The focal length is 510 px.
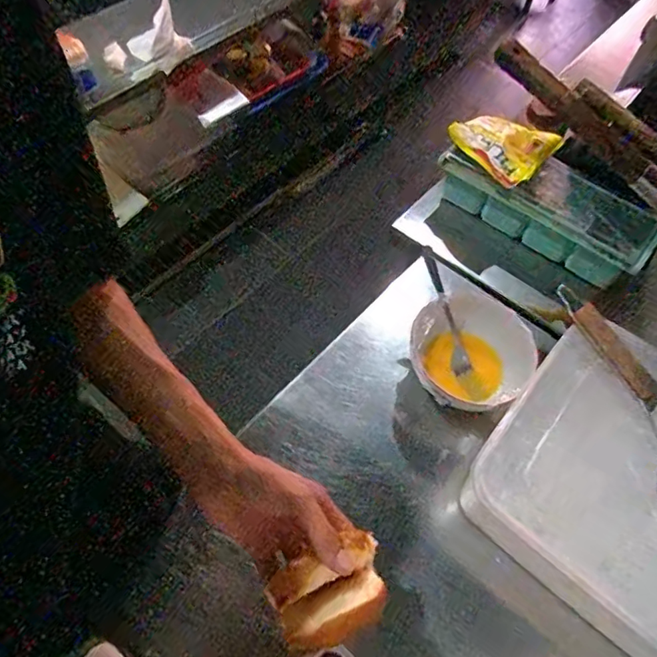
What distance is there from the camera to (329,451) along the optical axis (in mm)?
610

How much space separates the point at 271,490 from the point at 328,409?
23.3 centimetres

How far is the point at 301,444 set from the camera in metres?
0.61

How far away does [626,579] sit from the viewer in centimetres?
45.2

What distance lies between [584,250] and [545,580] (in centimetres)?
43.1

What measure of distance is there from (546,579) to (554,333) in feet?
1.04

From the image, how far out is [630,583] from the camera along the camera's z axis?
0.45m

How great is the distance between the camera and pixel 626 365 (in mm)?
563

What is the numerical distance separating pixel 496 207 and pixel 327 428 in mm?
426

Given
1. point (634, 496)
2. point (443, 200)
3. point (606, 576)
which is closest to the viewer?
point (606, 576)

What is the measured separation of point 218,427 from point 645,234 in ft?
1.91

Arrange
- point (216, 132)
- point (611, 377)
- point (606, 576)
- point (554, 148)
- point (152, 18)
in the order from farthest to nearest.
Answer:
point (216, 132) > point (152, 18) > point (554, 148) > point (611, 377) > point (606, 576)

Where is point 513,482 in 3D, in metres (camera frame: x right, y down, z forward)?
(0.177, 0.147, 0.493)

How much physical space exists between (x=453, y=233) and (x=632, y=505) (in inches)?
20.23

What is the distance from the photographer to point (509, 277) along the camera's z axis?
2.467 ft

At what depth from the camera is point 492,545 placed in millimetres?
552

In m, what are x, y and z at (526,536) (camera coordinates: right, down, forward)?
(0.180, 0.190, 0.470)

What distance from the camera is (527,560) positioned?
511 mm

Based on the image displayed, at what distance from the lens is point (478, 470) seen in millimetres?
496

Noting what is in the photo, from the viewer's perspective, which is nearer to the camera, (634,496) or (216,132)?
(634,496)

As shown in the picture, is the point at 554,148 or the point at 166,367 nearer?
the point at 166,367

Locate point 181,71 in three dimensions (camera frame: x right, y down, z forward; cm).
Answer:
(-39.9, -69.6, 138.6)

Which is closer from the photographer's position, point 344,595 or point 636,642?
point 344,595
